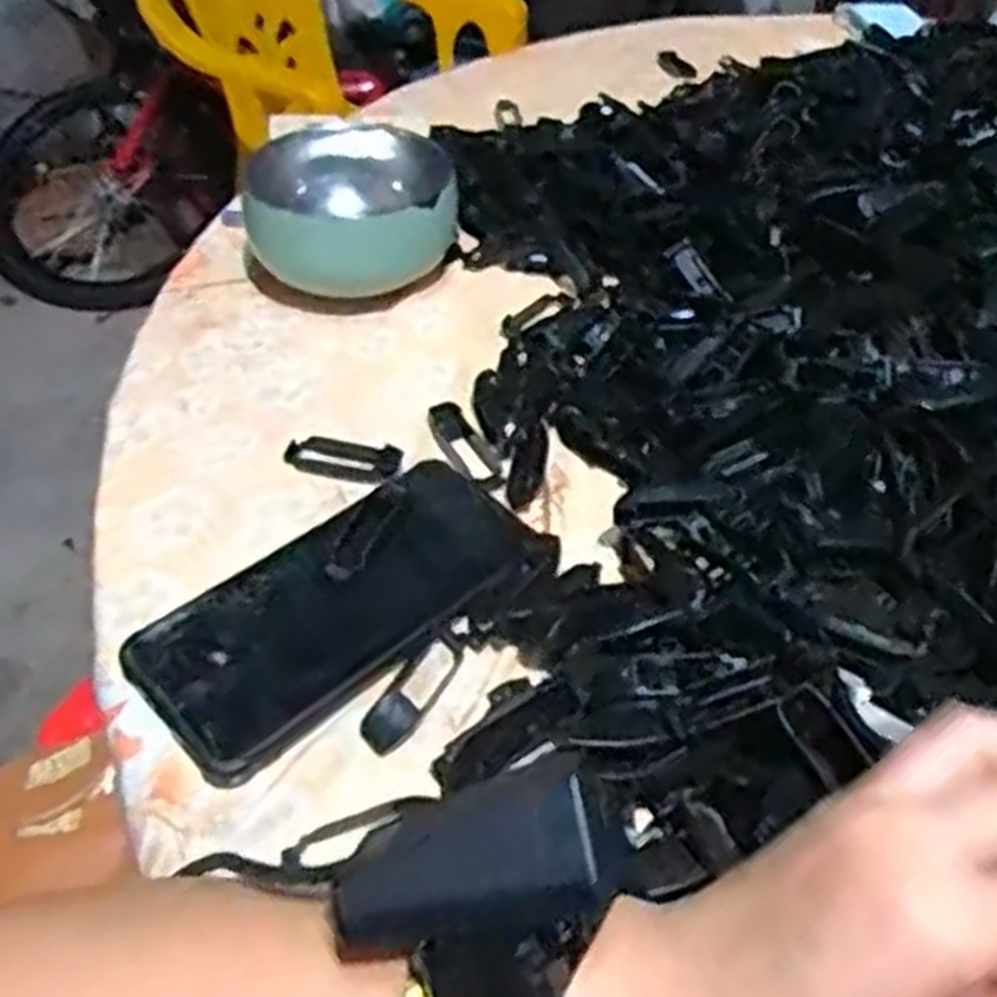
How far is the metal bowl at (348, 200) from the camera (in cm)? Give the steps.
Opposite edges: (240, 208), (458, 208)
True size across the line of sight ≈ 13.1 cm
Size in pixels = 458 - 240 = 218 px
Focal length ≈ 1050 px
Distance from the camera = focal length * true size / size in pixels = 1050 * 13.1 / 218 = 63.1 cm
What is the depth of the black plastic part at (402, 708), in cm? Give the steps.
Opposite edges: (453, 640), (371, 752)
True size across the line of sight ≈ 5.3 cm
Size in pixels = sqrt((453 - 371)^2 + (752 - 640)^2) = 139 px
Distance from the camera = focal length * true size / size in pixels = 1050 * 5.3 / 139 = 40.0 cm
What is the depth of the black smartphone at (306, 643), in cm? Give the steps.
Opposite edges: (164, 723), (490, 496)
True size across the line of sight ≈ 16.1 cm
Size in pixels = sqrt((490 - 164)^2 + (723 - 496)^2) = 397 px
Distance from the camera = focal length * true size / size in pixels = 1050 * 16.1 / 397 = 42.6 cm
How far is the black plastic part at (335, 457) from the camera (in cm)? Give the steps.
Opposite edges: (283, 452), (402, 468)
True size across the line of sight ≈ 5.7 cm
Size in pixels = sqrt((402 - 283)^2 + (468 - 452)^2) = 120 px
Distance from the camera = focal length * true size / size in pixels = 1050 * 5.7 / 120 = 49.9 cm
